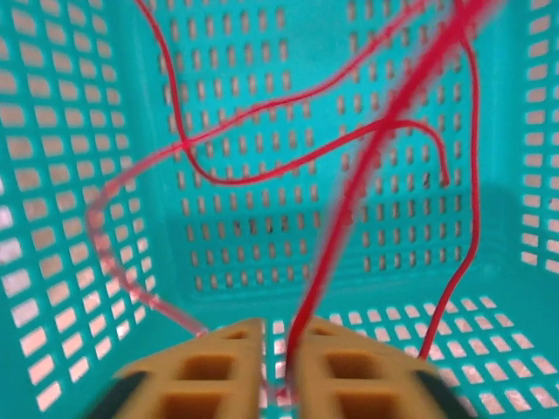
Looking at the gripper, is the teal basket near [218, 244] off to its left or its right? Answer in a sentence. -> Relative to my fingers, the teal basket near [218, 244] is on my left.
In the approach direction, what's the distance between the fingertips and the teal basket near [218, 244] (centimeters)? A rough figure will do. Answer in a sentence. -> The forward offset of the teal basket near [218, 244] from the gripper's fingertips along the gripper's pointing direction is 10 cm.
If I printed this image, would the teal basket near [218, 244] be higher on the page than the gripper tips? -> Yes.
